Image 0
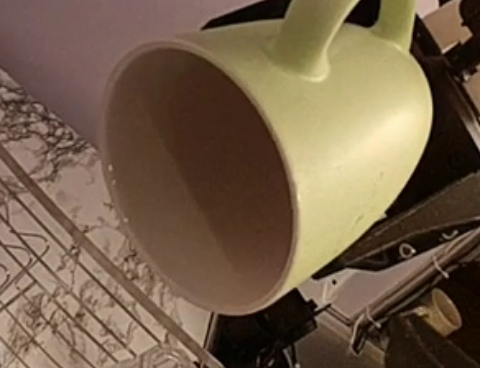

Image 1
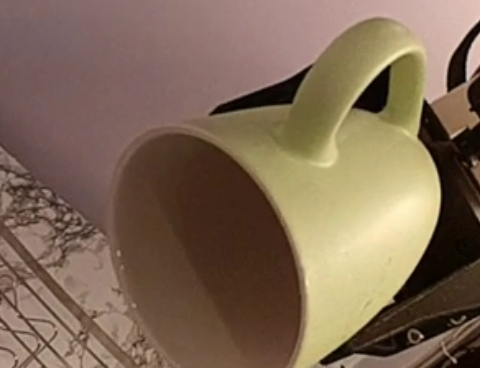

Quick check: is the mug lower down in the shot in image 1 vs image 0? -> yes
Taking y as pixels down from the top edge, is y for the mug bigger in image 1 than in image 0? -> yes
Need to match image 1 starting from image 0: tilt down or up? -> up
